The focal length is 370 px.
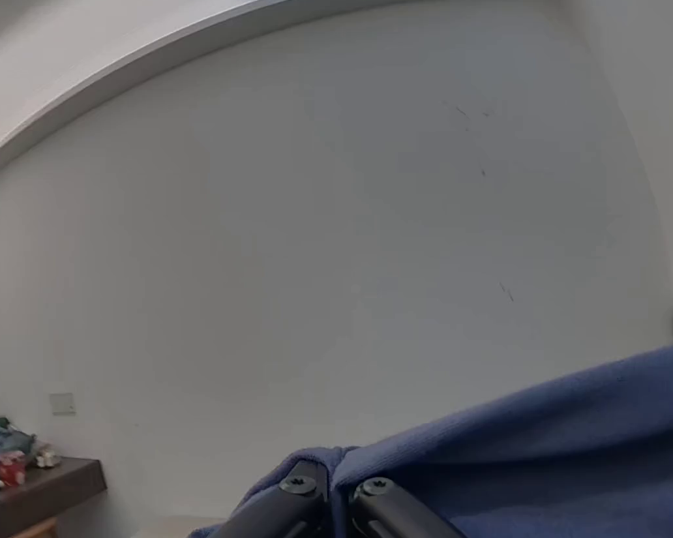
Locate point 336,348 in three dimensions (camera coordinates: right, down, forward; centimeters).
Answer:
(-0.1, 24.5, 112.5)

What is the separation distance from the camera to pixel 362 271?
1.15 metres

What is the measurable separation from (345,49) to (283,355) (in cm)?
116.7

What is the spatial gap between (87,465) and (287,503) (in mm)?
1609

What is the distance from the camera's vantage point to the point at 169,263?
1.27 m

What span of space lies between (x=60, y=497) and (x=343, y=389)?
3.763 ft

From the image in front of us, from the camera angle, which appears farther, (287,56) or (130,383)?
(287,56)

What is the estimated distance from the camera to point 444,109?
119.3 centimetres

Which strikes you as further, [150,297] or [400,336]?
[150,297]

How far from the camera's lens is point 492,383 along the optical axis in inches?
40.43

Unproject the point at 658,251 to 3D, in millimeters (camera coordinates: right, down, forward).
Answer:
(1125, -89, 983)

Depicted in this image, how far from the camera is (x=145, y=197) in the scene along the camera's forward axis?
1.34m

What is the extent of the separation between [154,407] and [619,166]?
1.90m

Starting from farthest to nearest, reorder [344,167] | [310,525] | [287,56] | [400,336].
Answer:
[287,56] → [344,167] → [400,336] → [310,525]

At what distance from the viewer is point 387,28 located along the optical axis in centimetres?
128.7

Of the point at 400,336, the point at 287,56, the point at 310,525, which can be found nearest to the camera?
the point at 310,525

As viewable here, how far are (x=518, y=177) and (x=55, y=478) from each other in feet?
6.40

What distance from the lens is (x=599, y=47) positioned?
1068mm

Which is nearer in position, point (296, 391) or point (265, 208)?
point (296, 391)

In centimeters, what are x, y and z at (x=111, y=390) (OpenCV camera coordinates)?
(-88.5, 46.3, 123.1)

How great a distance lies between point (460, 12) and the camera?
1244 mm

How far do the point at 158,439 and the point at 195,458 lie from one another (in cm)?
16.9

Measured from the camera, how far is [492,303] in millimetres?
1068
